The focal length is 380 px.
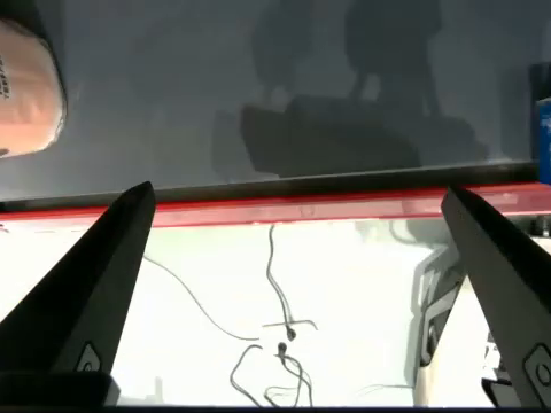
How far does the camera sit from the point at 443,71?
0.575 feet

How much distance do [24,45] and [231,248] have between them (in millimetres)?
1001

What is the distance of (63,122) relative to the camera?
0.229 meters

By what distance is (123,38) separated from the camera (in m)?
0.220

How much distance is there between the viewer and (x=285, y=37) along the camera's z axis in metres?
0.194

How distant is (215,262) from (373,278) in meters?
0.492

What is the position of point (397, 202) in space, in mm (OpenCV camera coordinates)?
(62, -2, 192)

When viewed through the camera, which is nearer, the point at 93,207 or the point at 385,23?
the point at 385,23

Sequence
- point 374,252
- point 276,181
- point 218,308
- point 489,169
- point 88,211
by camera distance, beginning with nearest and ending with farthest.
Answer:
point 489,169 → point 276,181 → point 88,211 → point 374,252 → point 218,308

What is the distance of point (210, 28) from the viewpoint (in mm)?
204

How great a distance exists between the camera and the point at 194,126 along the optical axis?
215 millimetres

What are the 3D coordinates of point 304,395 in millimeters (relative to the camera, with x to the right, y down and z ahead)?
(102, 667, 1321)

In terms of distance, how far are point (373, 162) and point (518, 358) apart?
11.8 centimetres

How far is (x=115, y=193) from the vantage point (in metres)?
0.237

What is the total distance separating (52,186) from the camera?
252mm

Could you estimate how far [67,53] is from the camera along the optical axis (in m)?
0.231

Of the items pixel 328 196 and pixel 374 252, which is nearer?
pixel 328 196

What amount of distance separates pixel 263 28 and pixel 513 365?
0.180 m

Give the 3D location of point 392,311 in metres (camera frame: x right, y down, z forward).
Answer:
(0.345, 0.312, 1.120)

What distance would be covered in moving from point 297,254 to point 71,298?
1067 mm

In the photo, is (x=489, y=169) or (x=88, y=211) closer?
(x=489, y=169)

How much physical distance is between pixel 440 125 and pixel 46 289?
0.170 metres

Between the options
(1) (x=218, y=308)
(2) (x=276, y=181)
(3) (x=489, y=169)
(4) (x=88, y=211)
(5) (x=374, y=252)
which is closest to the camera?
(3) (x=489, y=169)
